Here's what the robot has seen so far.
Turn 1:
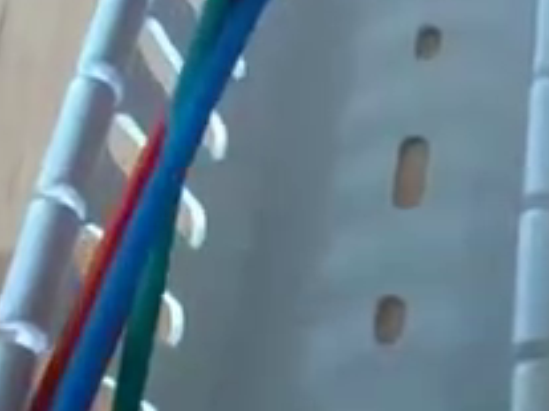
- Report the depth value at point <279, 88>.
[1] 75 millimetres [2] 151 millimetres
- 2
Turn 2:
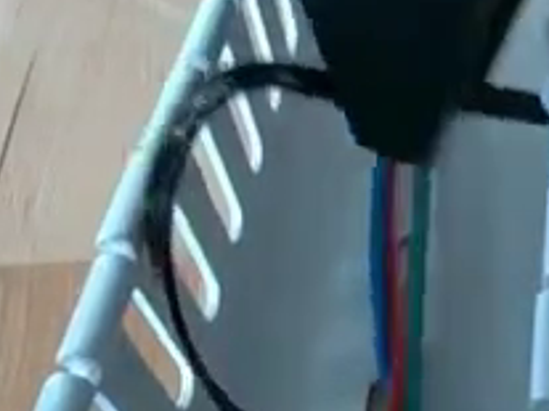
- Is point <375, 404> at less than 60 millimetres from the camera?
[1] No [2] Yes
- 1
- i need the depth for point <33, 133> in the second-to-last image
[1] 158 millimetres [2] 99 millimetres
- 1
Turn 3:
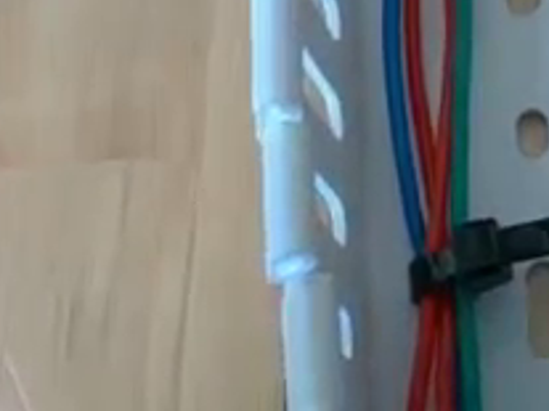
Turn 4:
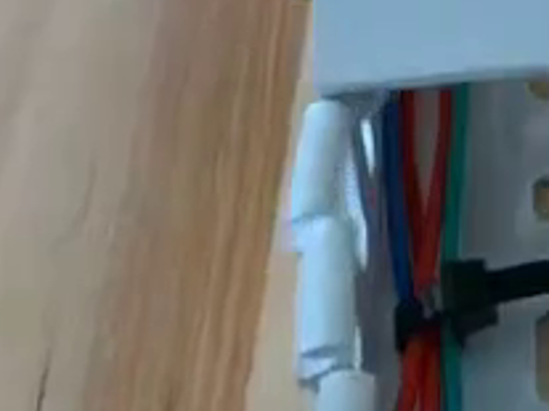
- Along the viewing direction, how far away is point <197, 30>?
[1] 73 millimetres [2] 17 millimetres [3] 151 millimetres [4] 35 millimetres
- 3
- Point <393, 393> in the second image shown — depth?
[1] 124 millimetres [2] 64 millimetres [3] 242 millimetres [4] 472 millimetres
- 1
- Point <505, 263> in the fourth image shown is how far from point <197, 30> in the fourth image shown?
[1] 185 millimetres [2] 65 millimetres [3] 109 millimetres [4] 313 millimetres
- 2
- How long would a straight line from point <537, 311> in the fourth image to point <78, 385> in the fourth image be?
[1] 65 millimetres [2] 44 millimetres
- 1
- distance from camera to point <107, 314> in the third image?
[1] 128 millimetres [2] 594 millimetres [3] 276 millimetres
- 1
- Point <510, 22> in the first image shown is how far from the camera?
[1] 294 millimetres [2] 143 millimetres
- 2
